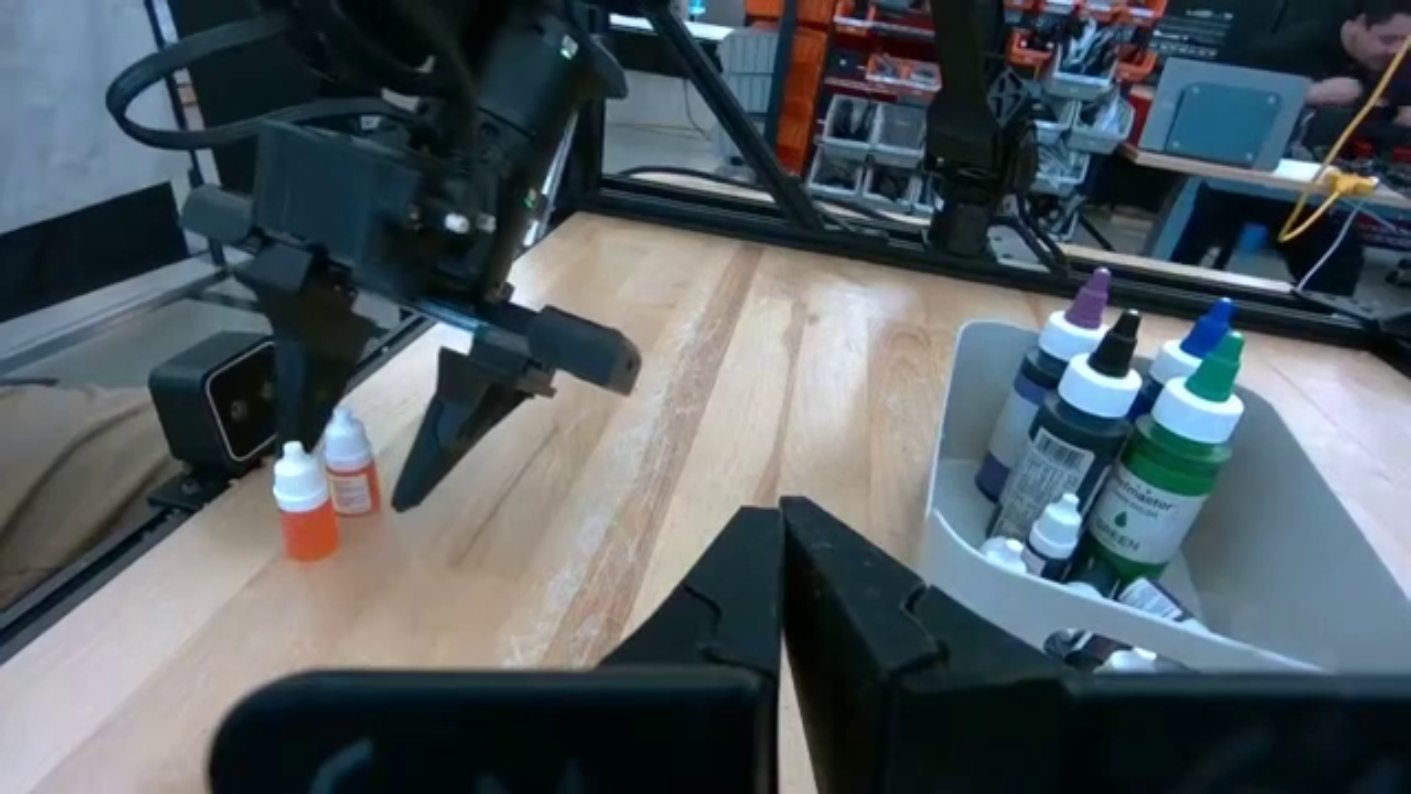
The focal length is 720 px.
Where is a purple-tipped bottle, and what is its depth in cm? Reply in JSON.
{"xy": [1074, 329], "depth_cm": 31.3}
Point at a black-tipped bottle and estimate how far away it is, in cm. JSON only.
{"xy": [1081, 428], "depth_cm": 28.4}
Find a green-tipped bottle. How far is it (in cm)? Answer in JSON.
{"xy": [1158, 486], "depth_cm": 28.1}
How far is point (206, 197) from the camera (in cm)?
26.3
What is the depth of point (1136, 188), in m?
2.165
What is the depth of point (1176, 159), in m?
1.936
